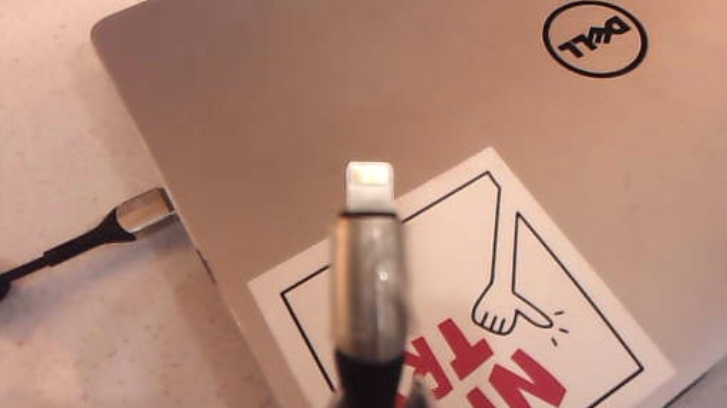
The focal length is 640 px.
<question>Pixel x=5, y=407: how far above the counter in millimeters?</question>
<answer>It's 0 millimetres up.</answer>
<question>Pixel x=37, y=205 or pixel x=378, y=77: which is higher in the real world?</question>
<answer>Pixel x=378, y=77 is higher.</answer>
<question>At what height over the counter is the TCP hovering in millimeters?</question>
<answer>The drop is 107 millimetres.</answer>
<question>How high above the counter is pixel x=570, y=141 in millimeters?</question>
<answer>Its height is 21 millimetres.</answer>
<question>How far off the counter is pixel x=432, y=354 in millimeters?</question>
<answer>It's 21 millimetres up.</answer>
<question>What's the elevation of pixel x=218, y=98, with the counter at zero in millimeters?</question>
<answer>It's 21 millimetres up.</answer>
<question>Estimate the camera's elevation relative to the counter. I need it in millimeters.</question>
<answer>It's 208 millimetres up.</answer>
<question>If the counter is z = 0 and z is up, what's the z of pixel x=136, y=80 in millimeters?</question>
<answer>Its height is 21 millimetres.</answer>
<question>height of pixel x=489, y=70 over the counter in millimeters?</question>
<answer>It's 21 millimetres up.</answer>
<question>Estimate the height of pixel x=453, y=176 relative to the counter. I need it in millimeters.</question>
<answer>It's 21 millimetres up.</answer>
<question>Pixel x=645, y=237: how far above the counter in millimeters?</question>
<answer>Its height is 21 millimetres.</answer>
